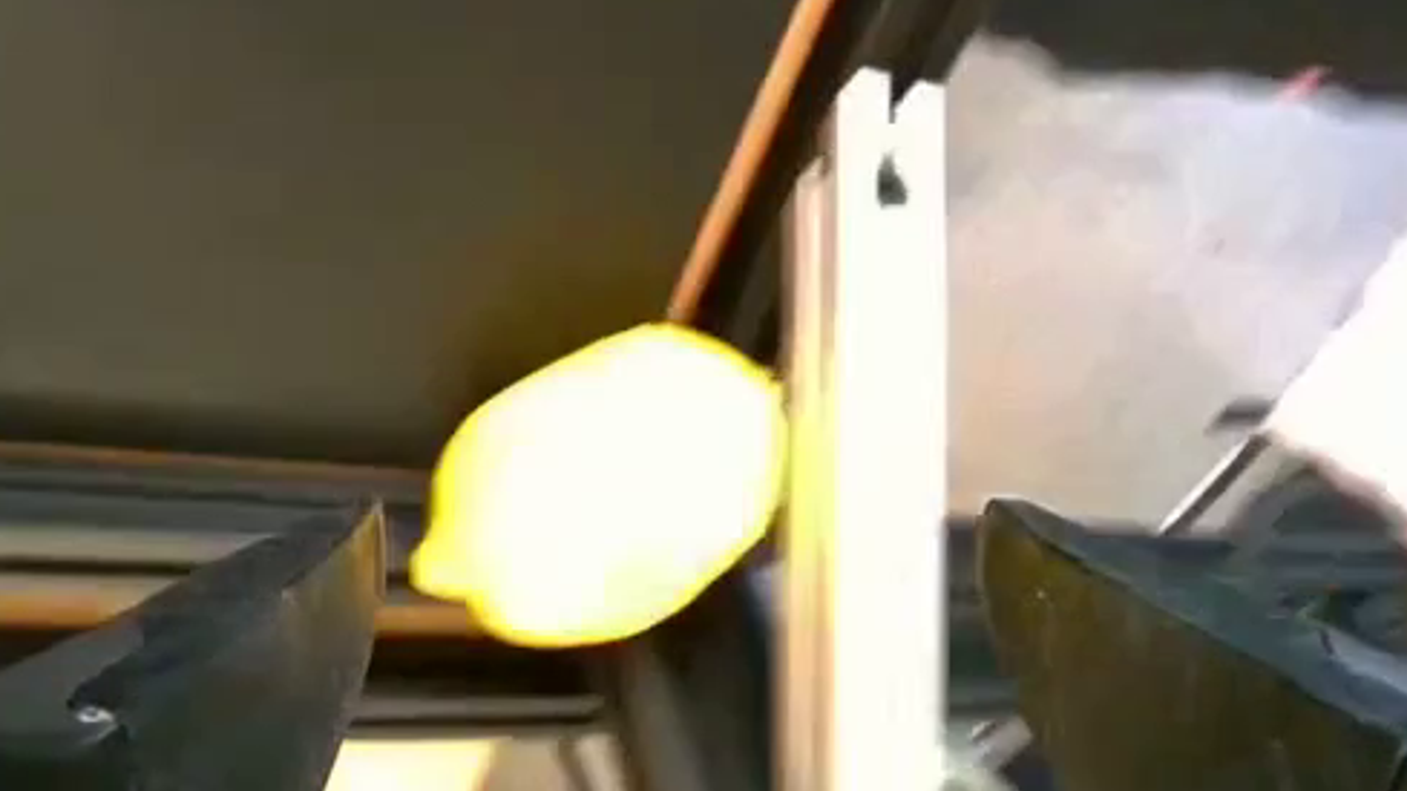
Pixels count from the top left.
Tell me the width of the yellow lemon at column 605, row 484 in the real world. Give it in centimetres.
5.2
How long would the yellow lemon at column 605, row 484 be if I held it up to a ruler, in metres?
0.076
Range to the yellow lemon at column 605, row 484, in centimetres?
16.8
